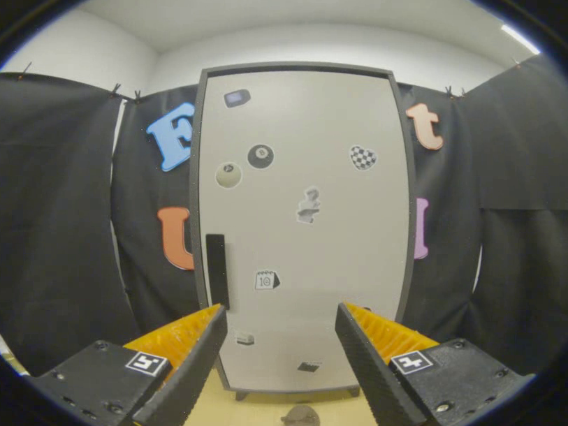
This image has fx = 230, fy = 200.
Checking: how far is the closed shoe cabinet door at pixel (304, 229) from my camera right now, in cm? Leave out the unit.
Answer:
34.8
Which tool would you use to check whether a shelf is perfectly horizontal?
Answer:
A spirit level
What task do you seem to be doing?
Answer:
Probably approaching a cabinet to open it
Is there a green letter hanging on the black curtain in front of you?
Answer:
No, none of the letters on the curtain are green.
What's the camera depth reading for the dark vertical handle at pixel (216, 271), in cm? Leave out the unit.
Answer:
34.7
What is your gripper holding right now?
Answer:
Nothing
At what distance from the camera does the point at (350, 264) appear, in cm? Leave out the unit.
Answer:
34.6
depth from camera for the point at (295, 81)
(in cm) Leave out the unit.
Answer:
34.3
